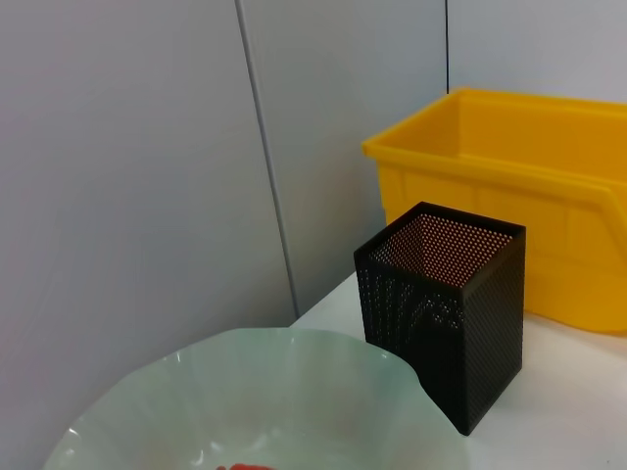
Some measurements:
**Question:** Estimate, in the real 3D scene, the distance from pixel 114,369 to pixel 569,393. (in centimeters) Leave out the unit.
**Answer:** 28.3

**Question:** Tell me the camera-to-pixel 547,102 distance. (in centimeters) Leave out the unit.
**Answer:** 48.0

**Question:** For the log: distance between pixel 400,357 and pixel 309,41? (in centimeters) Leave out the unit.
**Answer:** 26.9

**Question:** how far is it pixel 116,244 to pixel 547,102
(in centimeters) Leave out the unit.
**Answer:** 34.7

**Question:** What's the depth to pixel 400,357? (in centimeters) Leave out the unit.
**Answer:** 35.7

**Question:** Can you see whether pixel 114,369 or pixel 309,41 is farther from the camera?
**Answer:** pixel 309,41

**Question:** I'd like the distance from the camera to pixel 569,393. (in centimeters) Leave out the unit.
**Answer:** 37.0

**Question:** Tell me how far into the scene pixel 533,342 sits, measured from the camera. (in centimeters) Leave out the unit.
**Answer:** 41.2

